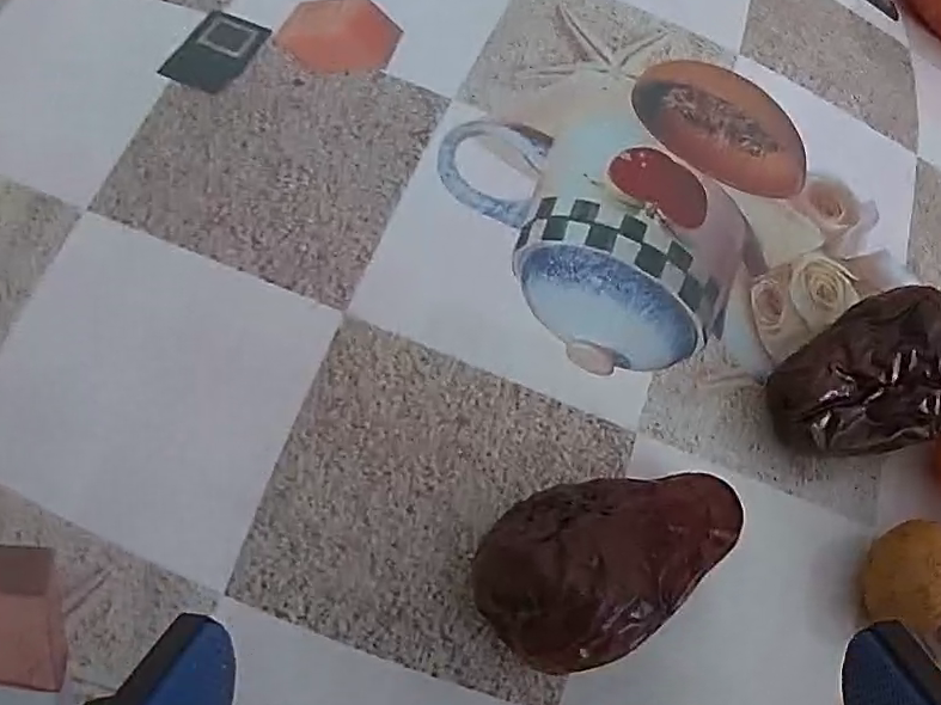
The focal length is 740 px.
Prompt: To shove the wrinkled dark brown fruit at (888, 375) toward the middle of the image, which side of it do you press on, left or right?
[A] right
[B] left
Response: [A]

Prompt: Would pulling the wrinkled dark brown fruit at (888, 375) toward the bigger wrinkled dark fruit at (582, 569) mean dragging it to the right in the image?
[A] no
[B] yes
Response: [A]

